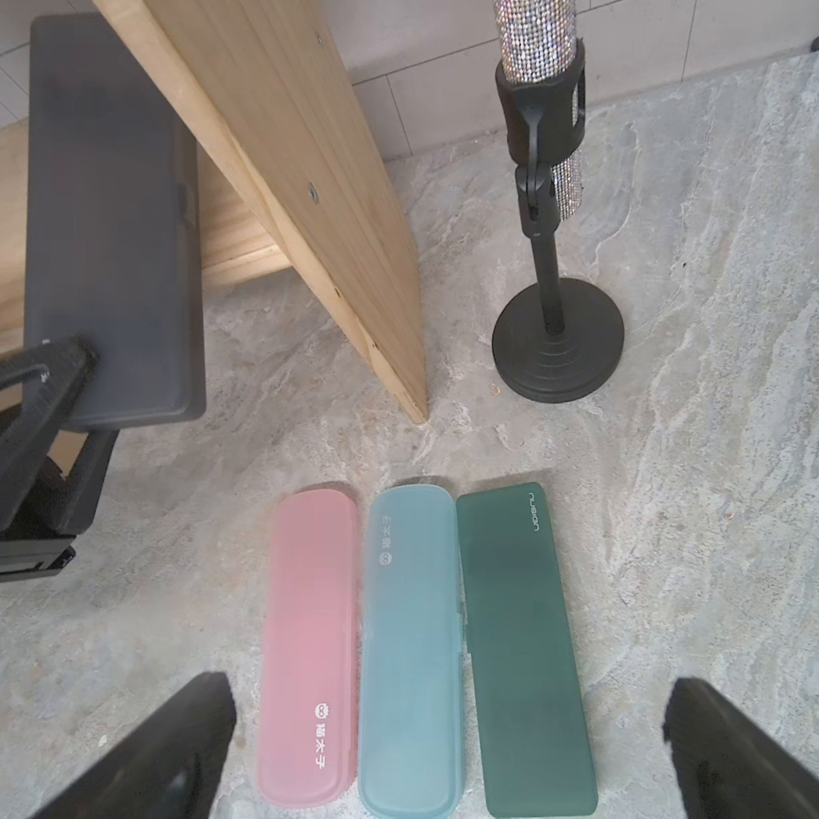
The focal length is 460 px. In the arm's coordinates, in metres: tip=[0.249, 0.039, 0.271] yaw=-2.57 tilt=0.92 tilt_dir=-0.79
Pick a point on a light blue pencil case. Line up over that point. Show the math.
Light blue pencil case: at (409, 706)
Where the gripper would land: (546, 670)
Gap right in the picture: about -0.099 m
Gap up in the picture: about -0.023 m
Picture right, in the arm's axes = (cos(yaw), sin(yaw)) = (cos(-2.57), sin(-2.57)) = (-0.841, -0.541)
Picture up, in the arm's axes = (-sin(yaw), cos(yaw)) = (0.541, -0.841)
Move = gap right * picture right + gap up * picture up = -0.099 * (-0.841, -0.541) + (-0.023) * (0.541, -0.841) = (0.071, 0.073) m
Goal = tip + move = (0.249, 0.039) + (0.071, 0.073) = (0.320, 0.112) m
Distance to move = sqrt(0.071^2 + 0.073^2) = 0.102 m
Lined up already (within 0.02 m)? 0.102 >= 0.02, so no
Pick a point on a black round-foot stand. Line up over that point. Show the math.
Black round-foot stand: at (555, 368)
Where the gripper would land: (546, 670)
Gap right in the picture: about 0.025 m
Gap up in the picture: about 0.214 m
Picture right, in the arm's axes = (cos(yaw), sin(yaw)) = (cos(-2.57), sin(-2.57)) = (-0.841, -0.541)
Picture up, in the arm's axes = (-sin(yaw), cos(yaw)) = (0.541, -0.841)
Move = gap right * picture right + gap up * picture up = 0.025 * (-0.841, -0.541) + 0.214 * (0.541, -0.841) = (0.095, -0.193) m
Goal = tip + move = (0.249, 0.039) + (0.095, -0.193) = (0.344, -0.154) m
Distance to move = sqrt(0.095^2 + (-0.193)^2) = 0.215 m
Lined up already (within 0.02 m)? 0.215 >= 0.02, so no
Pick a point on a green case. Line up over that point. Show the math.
Green case: at (537, 763)
Where the gripper would land: (546, 670)
Gap right in the picture: about -0.010 m
Gap up in the picture: about -0.051 m
Picture right, in the arm's axes = (cos(yaw), sin(yaw)) = (cos(-2.57), sin(-2.57)) = (-0.841, -0.541)
Picture up, in the arm's axes = (-sin(yaw), cos(yaw)) = (0.541, -0.841)
Move = gap right * picture right + gap up * picture up = -0.010 * (-0.841, -0.541) + (-0.051) * (0.541, -0.841) = (-0.019, 0.048) m
Goal = tip + move = (0.249, 0.039) + (-0.019, 0.048) = (0.230, 0.087) m
Distance to move = sqrt((-0.019)^2 + 0.048^2) = 0.052 m
Lined up already (within 0.02 m)? 0.052 >= 0.02, so no
